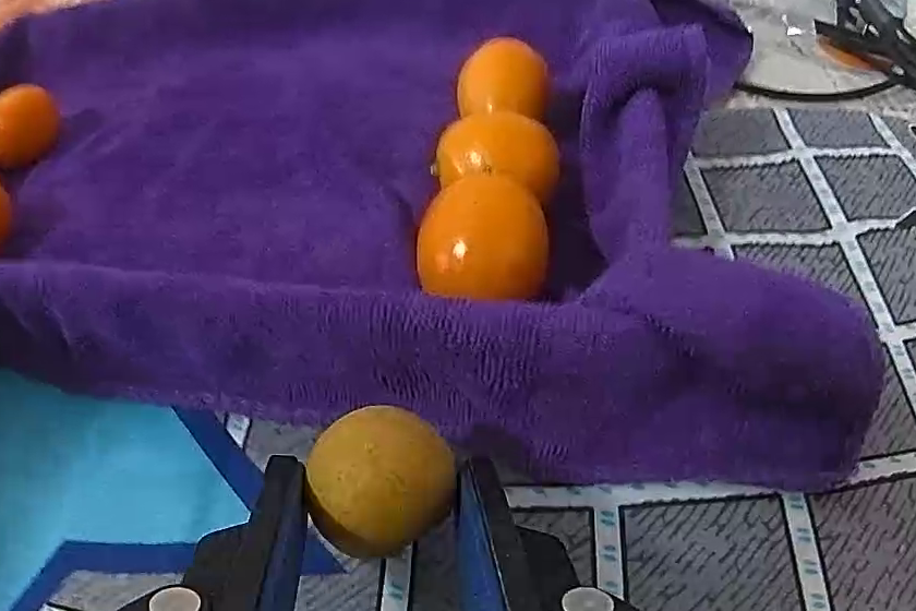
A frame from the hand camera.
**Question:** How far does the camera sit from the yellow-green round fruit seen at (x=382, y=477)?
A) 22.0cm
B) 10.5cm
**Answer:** B

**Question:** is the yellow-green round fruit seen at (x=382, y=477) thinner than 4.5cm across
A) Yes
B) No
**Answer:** A

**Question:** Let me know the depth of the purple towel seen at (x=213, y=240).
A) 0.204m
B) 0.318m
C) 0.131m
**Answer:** A

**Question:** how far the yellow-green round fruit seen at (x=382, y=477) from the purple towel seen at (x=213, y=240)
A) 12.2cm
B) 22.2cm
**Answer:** A

